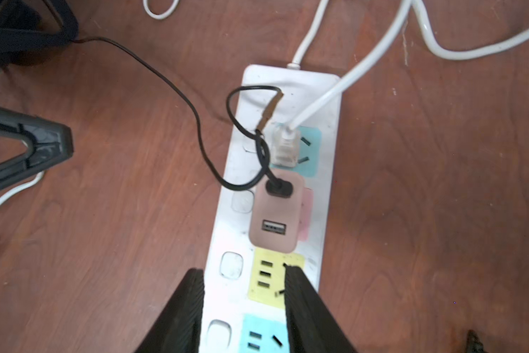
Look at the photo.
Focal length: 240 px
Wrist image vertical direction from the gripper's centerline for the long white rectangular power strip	down
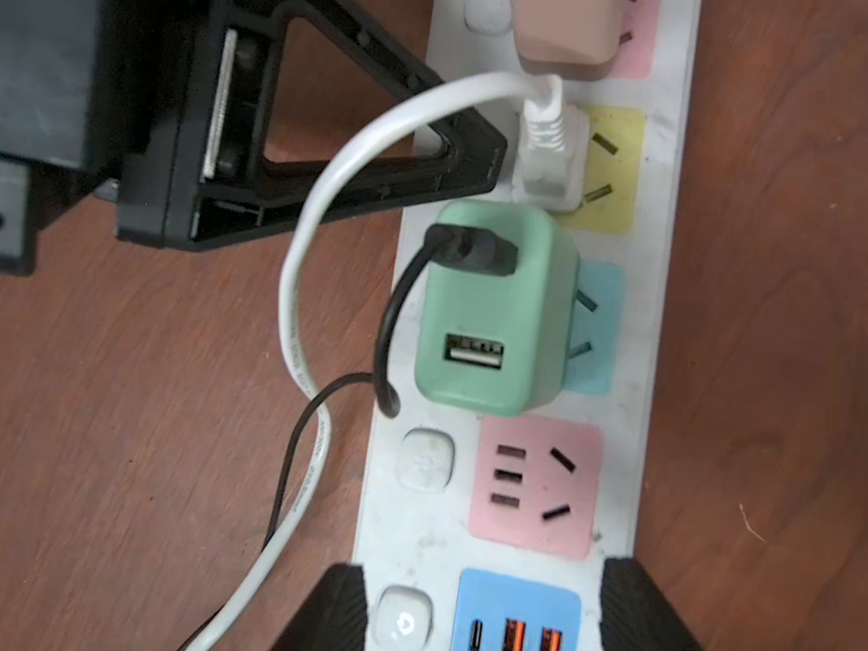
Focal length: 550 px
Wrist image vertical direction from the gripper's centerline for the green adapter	up
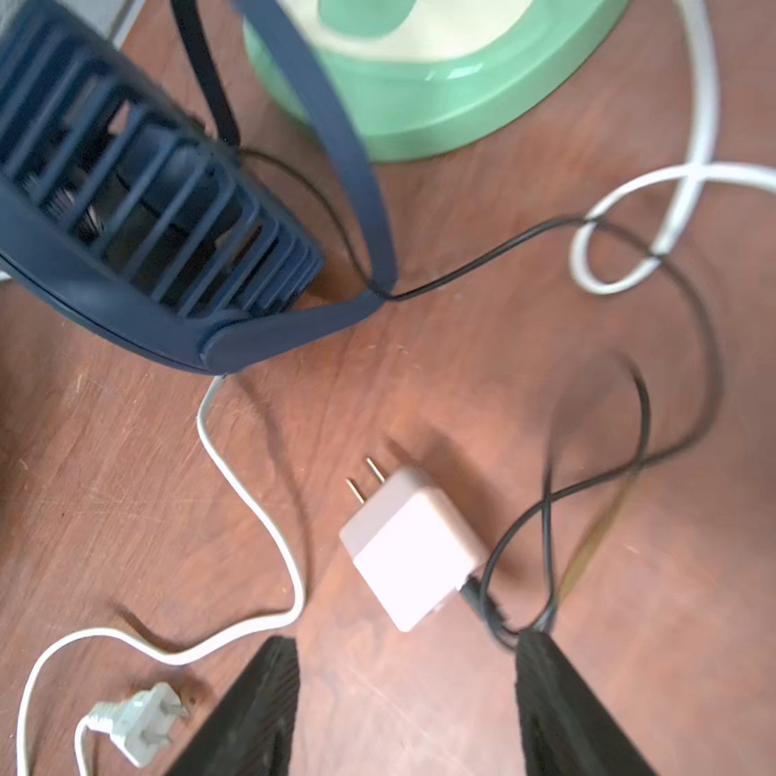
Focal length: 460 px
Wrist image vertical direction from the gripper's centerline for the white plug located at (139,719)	down
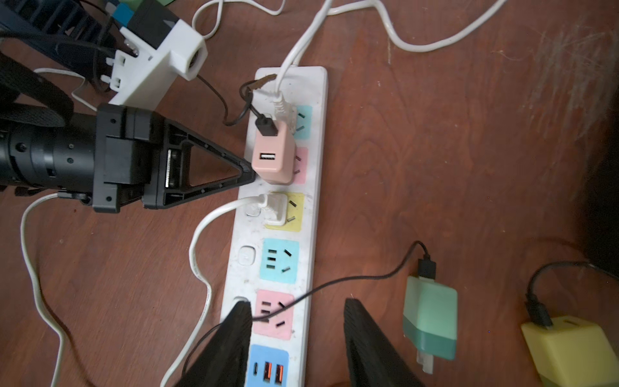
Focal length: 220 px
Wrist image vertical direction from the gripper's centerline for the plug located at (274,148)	up
